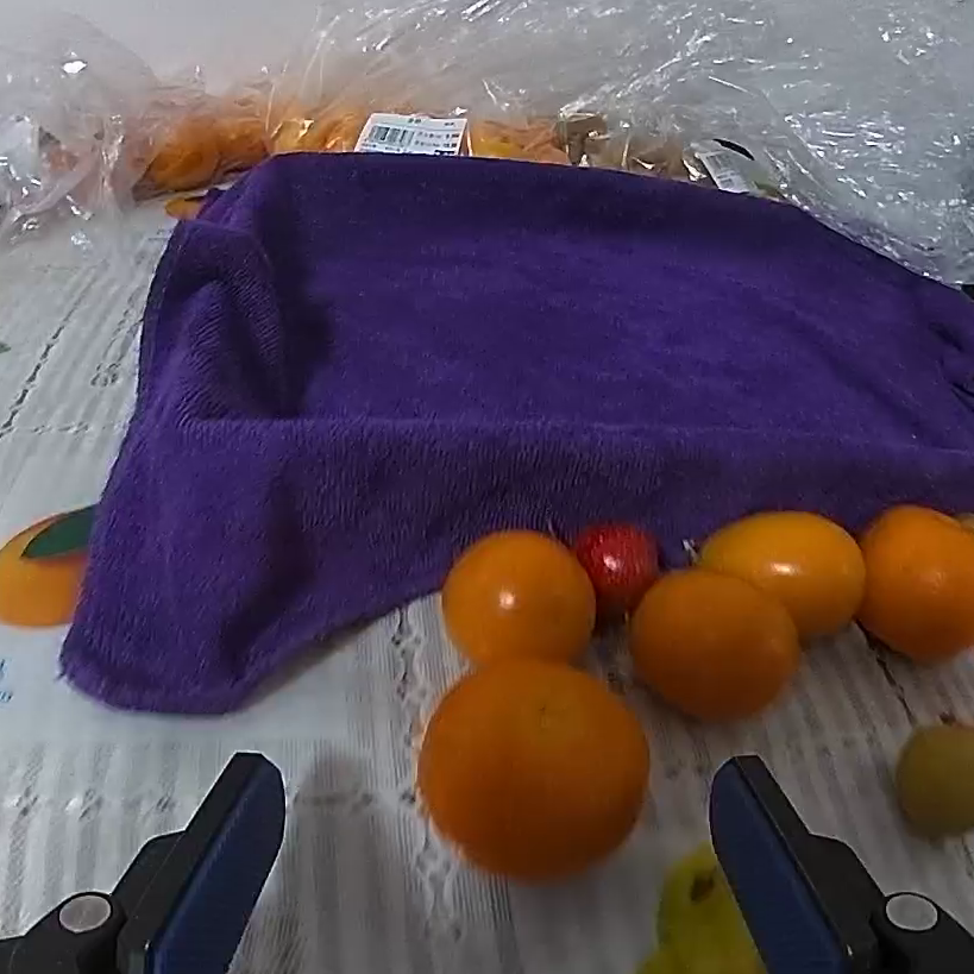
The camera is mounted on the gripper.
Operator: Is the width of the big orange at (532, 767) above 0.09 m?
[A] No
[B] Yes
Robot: [A] No
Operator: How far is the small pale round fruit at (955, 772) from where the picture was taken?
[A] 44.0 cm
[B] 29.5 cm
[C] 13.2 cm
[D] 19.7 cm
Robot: [C] 13.2 cm
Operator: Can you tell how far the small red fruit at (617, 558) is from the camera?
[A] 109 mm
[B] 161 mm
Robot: [B] 161 mm
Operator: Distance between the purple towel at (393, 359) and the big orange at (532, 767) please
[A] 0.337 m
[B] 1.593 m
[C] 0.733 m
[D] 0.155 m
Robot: [D] 0.155 m
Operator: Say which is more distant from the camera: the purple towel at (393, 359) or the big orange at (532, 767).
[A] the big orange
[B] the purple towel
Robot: [B] the purple towel
